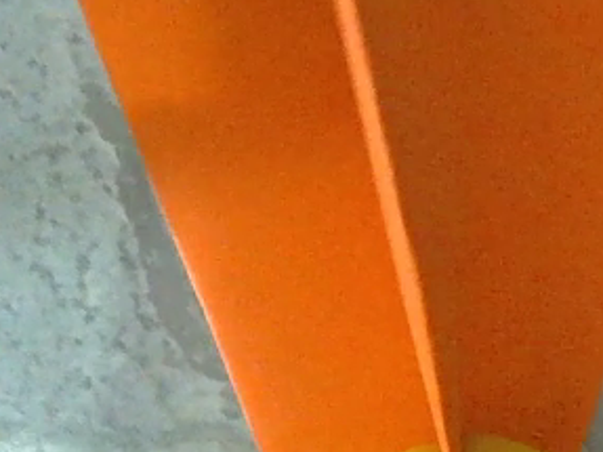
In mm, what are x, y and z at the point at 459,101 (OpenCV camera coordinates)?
(20, -16, 102)

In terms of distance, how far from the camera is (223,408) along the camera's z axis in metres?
0.111

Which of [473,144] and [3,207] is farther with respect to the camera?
[3,207]

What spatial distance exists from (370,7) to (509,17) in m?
0.018

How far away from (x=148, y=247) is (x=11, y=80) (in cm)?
3.5

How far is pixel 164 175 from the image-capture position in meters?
0.120

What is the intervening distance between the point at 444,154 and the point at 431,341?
23 mm

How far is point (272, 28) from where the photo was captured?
0.119 meters

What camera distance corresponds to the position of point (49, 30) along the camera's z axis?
0.428ft

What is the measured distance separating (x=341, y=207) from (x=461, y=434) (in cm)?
3.3

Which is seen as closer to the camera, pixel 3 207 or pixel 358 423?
pixel 358 423

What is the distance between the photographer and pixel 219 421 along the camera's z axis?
11.1 cm

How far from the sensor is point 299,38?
0.117 metres

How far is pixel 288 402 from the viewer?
108 mm

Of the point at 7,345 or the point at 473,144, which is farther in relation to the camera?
the point at 7,345

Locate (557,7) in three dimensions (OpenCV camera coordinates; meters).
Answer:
(0.034, -0.029, 0.103)

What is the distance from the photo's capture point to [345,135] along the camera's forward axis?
11.2cm

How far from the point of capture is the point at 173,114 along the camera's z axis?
0.121 meters

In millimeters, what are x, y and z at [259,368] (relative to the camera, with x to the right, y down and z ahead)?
(-5, 18, 110)

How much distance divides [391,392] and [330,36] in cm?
4.9

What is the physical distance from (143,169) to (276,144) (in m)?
0.020
